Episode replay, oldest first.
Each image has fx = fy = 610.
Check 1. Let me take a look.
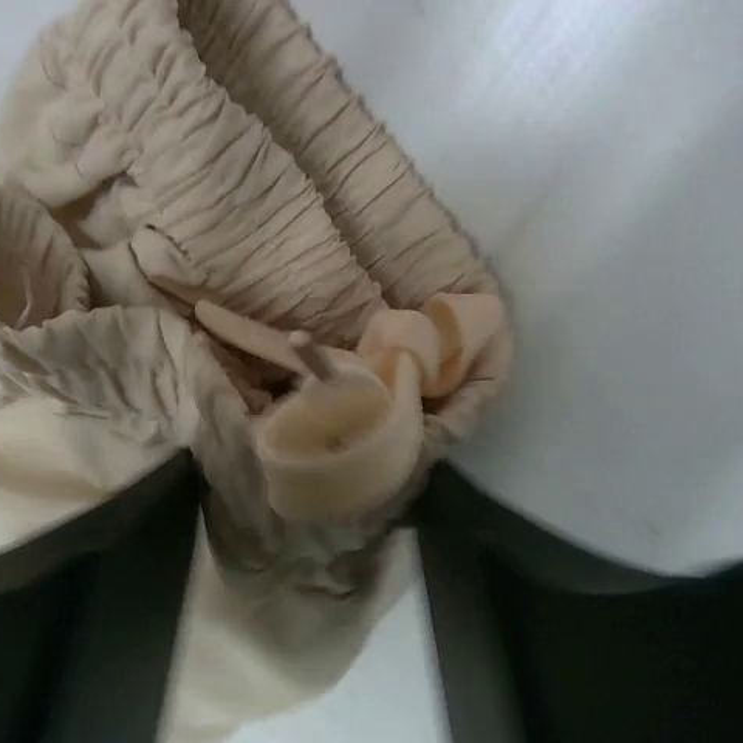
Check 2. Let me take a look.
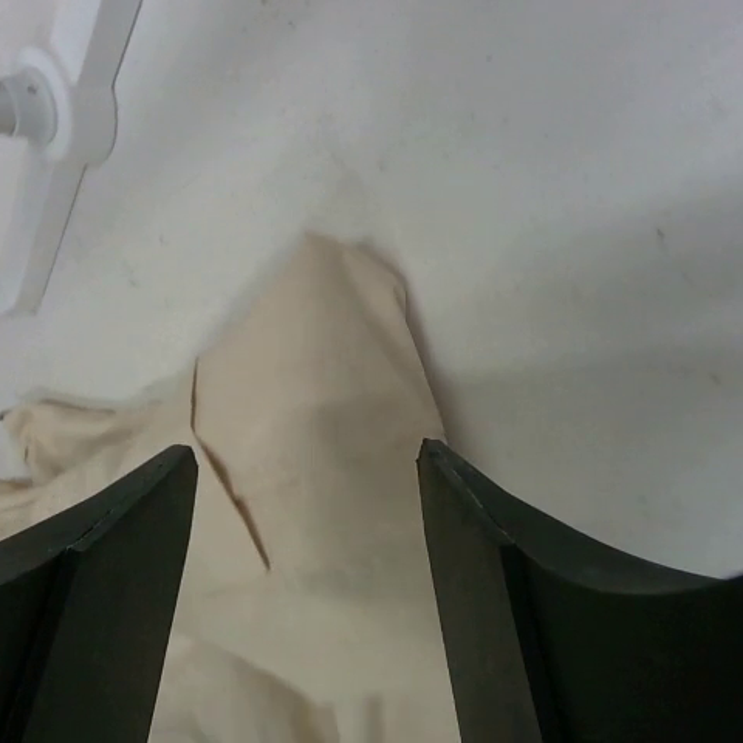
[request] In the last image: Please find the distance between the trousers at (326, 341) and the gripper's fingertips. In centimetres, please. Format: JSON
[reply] {"value_cm": 6}
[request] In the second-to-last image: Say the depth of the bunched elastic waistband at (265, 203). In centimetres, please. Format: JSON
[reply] {"value_cm": 12}
